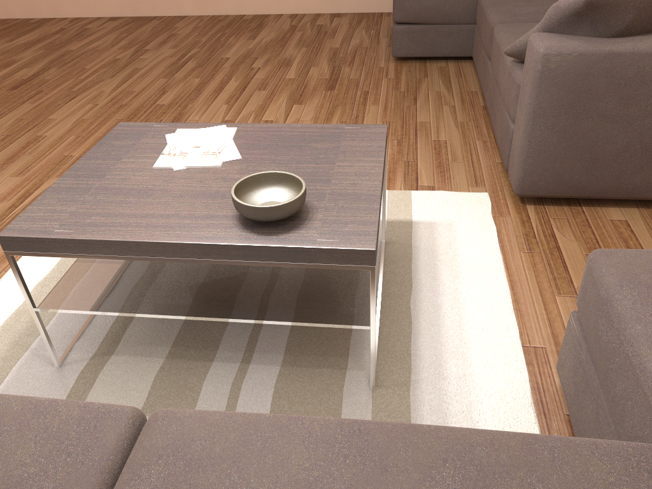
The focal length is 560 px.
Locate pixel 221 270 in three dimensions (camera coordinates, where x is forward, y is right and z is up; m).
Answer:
(1.95, -0.36, -0.09)

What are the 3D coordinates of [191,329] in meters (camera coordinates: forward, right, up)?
(2.10, -0.50, -0.32)

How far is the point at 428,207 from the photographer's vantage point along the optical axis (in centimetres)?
274

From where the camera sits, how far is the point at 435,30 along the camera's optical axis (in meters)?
4.47

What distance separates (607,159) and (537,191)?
323 mm

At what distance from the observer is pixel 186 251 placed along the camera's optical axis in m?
1.60

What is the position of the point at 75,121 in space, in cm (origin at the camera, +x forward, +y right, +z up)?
(389, -173, 85)

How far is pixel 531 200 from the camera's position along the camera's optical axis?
2.77 meters

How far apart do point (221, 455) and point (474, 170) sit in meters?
2.40

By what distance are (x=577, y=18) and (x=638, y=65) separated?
31 cm

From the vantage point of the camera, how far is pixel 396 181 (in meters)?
2.99

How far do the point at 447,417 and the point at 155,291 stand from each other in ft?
3.34

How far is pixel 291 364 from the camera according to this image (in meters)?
1.93

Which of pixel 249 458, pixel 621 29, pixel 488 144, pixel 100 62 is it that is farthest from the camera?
pixel 100 62

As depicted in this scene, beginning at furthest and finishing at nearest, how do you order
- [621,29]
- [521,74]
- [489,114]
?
[489,114] > [521,74] > [621,29]

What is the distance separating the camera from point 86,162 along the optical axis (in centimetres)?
204

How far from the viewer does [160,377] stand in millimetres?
1901

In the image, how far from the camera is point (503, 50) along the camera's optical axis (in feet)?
9.15

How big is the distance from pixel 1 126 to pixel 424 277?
3220mm

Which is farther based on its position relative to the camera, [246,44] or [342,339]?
[246,44]

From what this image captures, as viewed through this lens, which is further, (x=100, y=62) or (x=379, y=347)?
(x=100, y=62)

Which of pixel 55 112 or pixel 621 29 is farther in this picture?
pixel 55 112

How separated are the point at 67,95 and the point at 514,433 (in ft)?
14.2
